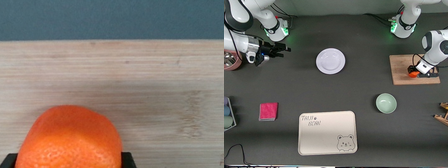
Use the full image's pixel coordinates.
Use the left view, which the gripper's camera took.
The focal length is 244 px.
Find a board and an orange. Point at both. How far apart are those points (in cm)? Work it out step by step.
Board: at (165, 91), depth ≈ 17.2 cm
Orange: at (67, 163), depth ≈ 12.4 cm
Gap in the image plane ≈ 7.5 cm
Depth gap = 17.2 − 12.4 = 4.8 cm
Straight-line distance = √(gap in the image plane² + depth gap²) = √(7.5² + 4.8²) = 8.9 cm
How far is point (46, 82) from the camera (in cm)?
17.2
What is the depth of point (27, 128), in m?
0.179
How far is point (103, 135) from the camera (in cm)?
14.1
